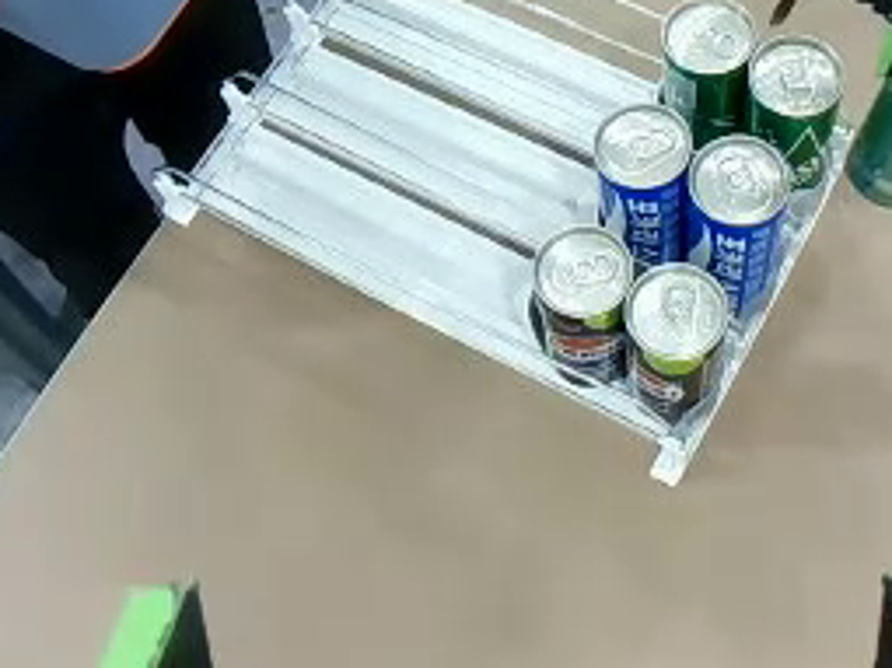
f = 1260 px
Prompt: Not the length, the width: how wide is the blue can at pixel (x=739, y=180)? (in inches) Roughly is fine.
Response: About 2 inches

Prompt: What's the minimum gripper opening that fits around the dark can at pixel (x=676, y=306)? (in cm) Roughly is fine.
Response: About 4 centimetres

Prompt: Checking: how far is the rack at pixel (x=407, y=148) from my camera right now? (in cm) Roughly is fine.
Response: About 82 centimetres

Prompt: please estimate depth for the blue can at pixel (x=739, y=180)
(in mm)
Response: About 632 millimetres

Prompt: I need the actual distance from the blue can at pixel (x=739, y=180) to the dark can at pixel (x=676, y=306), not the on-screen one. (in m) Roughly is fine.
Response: About 0.07 metres

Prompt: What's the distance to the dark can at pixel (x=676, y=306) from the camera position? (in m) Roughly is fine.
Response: About 0.62 metres

